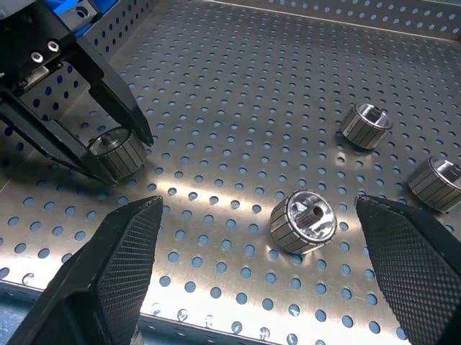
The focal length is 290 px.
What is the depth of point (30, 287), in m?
0.158
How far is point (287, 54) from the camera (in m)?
0.347
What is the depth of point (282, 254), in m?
0.189
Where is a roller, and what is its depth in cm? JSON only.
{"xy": [302, 221], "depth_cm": 17.2}
